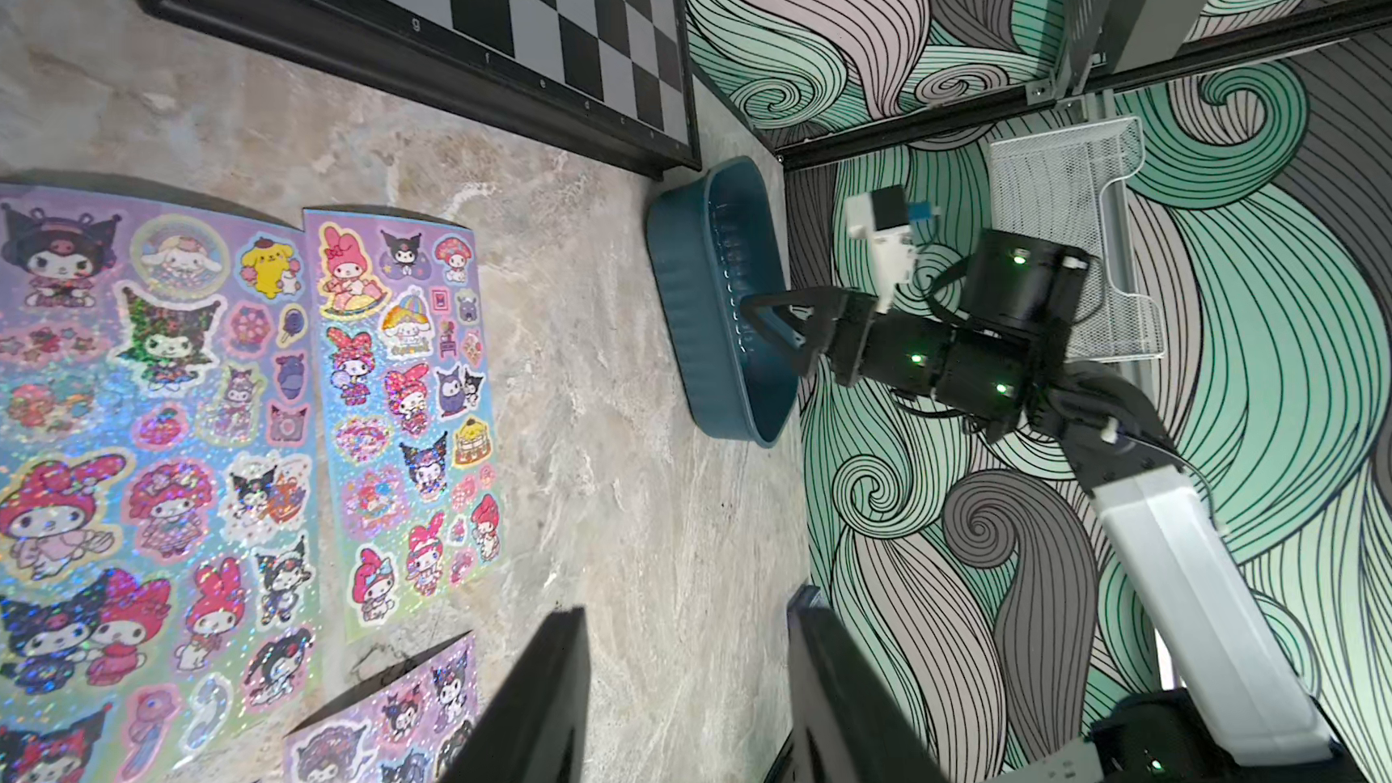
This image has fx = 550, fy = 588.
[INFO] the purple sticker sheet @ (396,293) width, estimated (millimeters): 81
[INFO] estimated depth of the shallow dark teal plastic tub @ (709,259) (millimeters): 425
